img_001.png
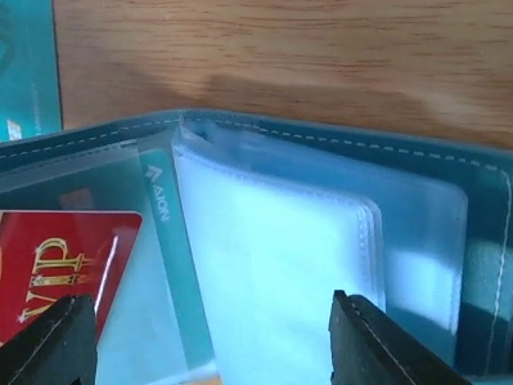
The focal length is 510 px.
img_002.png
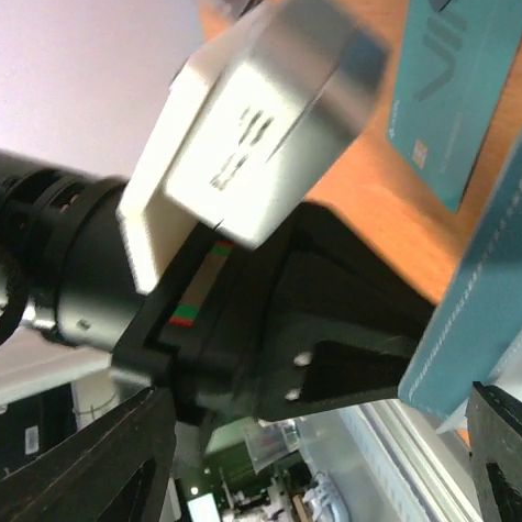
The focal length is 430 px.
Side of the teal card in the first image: left.
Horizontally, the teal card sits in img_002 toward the right.
